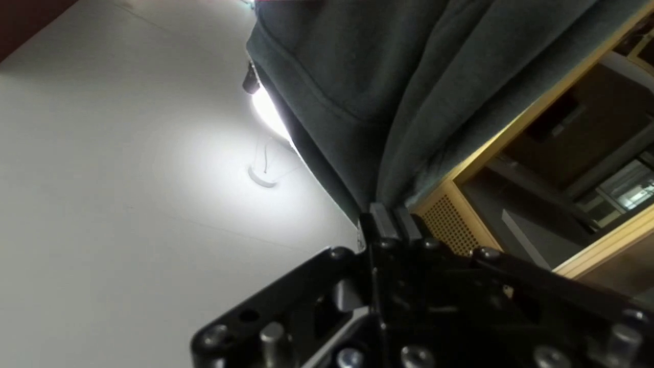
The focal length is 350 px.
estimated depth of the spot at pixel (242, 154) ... 2.28 m
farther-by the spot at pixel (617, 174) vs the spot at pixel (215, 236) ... 5.04 m
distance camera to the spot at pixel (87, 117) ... 1.73 m
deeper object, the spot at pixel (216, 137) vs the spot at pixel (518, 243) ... the spot at pixel (518, 243)
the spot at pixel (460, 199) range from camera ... 2.54 m
